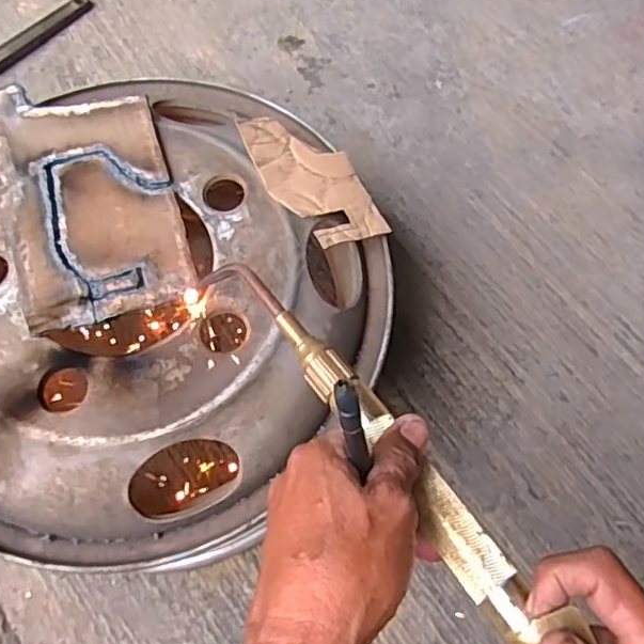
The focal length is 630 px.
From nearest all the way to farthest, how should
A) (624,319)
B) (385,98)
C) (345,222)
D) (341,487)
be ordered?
(341,487), (345,222), (624,319), (385,98)

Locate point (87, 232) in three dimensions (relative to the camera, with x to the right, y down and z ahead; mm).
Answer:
(-188, -72, 495)

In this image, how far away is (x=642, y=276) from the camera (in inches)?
28.71

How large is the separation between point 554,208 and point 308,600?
2.065 feet

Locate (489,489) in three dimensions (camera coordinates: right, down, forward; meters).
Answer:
(0.166, 0.165, 0.640)

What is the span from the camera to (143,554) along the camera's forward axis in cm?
45.7

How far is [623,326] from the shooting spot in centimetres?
70.8

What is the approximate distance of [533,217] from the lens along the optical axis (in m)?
0.756

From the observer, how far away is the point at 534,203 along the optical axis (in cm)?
76.2

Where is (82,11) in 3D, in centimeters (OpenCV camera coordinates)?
(-35.2, -45.7, 88.6)

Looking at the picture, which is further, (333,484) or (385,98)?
(385,98)

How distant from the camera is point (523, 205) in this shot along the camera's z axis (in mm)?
761

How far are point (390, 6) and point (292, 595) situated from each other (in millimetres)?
863

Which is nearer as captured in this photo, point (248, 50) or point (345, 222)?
point (345, 222)

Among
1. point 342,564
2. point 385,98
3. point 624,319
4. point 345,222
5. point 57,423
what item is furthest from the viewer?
point 385,98

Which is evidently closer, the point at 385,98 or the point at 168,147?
the point at 168,147

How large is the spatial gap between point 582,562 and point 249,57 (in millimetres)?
772

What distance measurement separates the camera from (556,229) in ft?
2.464

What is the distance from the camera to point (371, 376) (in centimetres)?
50.1

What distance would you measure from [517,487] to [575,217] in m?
0.334

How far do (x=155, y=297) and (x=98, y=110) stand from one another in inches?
7.60

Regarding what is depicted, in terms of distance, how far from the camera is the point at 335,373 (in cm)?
38.2

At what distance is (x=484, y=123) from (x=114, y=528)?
0.650 m
